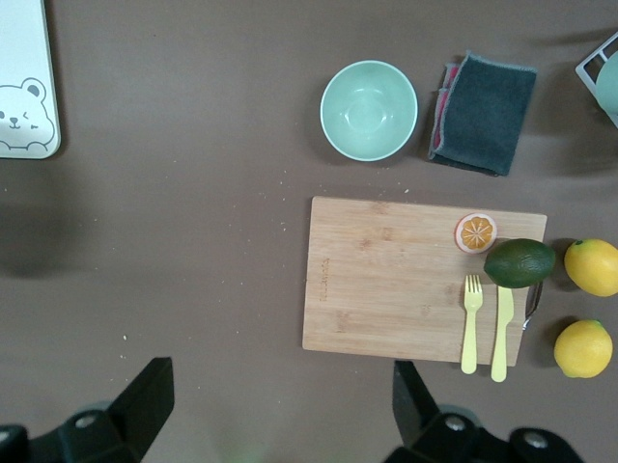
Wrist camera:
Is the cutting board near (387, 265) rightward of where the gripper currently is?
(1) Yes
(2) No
1

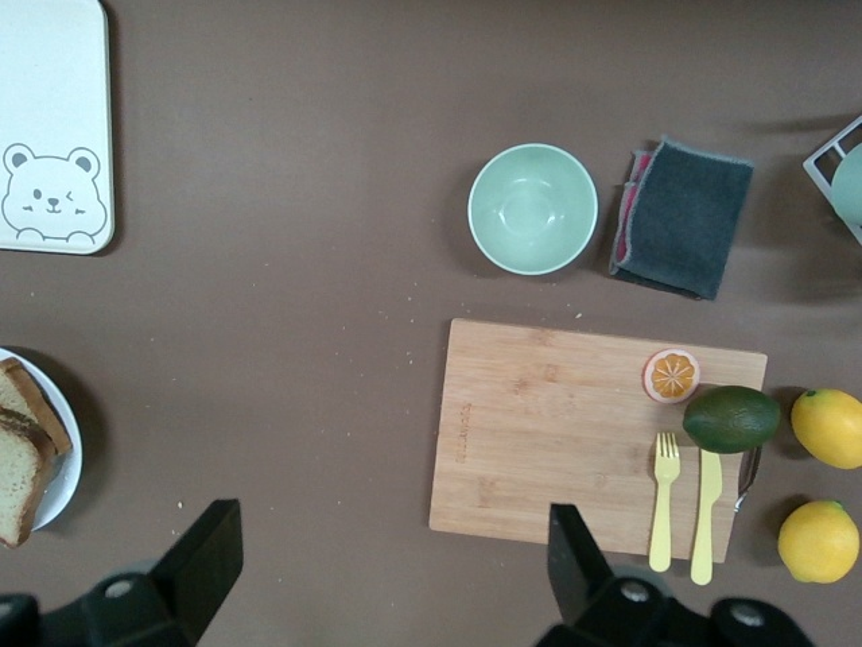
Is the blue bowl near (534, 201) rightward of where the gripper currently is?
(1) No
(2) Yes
2

